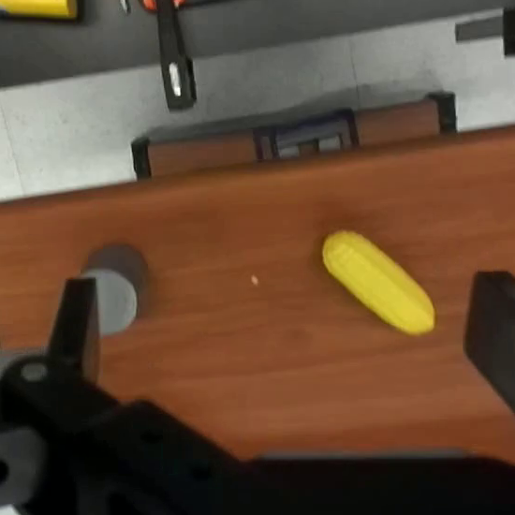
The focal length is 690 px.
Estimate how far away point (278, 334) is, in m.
0.472
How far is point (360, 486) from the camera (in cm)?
9.2
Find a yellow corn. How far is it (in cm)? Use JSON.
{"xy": [377, 281], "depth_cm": 42.8}
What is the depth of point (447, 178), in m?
0.436
